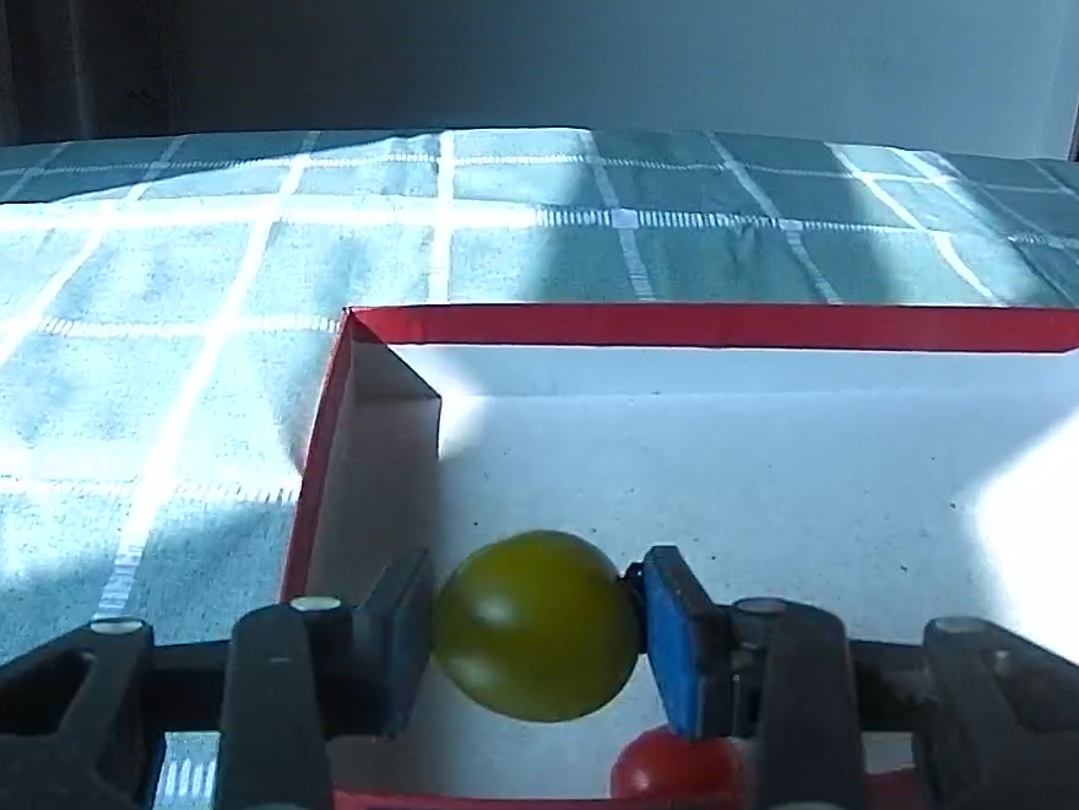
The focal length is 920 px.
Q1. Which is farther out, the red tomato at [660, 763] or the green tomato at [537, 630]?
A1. The red tomato.

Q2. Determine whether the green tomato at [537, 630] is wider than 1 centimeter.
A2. yes

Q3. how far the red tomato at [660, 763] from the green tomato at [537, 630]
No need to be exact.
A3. Looks like 6 centimeters.

